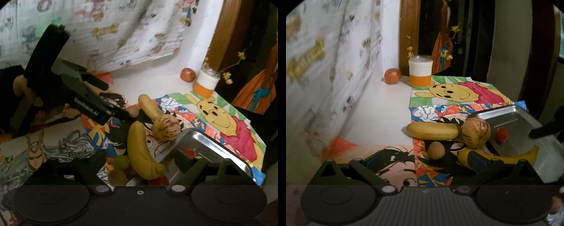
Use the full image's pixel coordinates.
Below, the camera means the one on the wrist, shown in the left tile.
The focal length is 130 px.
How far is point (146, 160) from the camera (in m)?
0.17
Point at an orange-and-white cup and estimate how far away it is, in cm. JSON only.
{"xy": [207, 83], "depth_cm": 40.9}
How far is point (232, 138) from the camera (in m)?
0.31
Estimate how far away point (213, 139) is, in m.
0.27
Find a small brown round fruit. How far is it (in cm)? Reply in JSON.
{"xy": [133, 111], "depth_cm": 27.7}
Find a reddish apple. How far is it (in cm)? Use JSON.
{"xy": [188, 74], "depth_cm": 49.7}
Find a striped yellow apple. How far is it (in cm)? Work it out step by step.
Pixel: (166, 128)
Opposite edges: (151, 131), (179, 124)
Size in pixels = √((179 − 151)² + (131 − 124)²) = 29 px
True size ≈ 5.5 cm
Distance from the camera = focal length × true size ÷ size in pixels = 130 × 5.5 ÷ 29 = 24.7 cm
